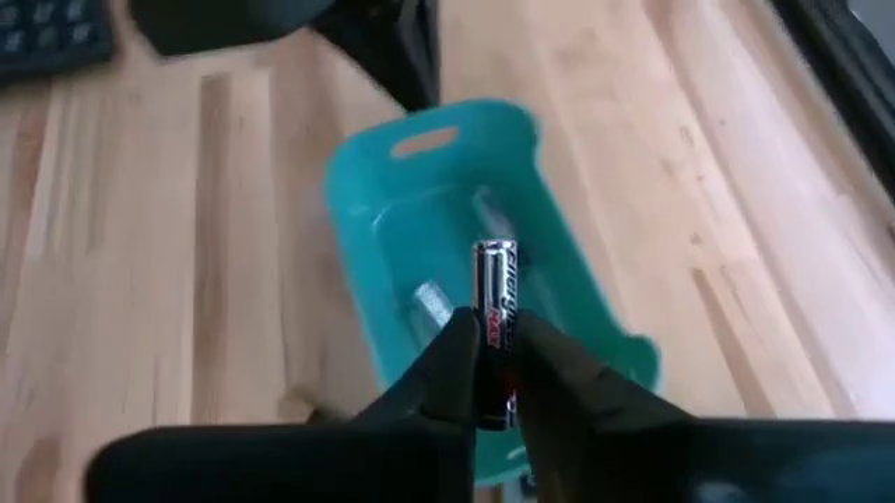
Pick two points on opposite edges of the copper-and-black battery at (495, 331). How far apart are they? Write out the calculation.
Actual size ≈ 4.0 cm
Edges: (495, 241), (495, 429)
Size in pixels = 429 − 241 = 188 px
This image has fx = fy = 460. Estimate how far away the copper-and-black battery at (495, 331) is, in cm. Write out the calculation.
Distance = focal length × actual size ÷ size in pixels = 460 × 4.0 ÷ 188 = 9.8 cm
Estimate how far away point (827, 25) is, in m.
0.312
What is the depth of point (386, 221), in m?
0.246
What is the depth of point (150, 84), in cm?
28.3
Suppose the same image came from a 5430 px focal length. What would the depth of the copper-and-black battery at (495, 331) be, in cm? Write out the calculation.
Distance = focal length × actual size ÷ size in pixels = 5430 × 4.0 ÷ 188 = 115.5 cm
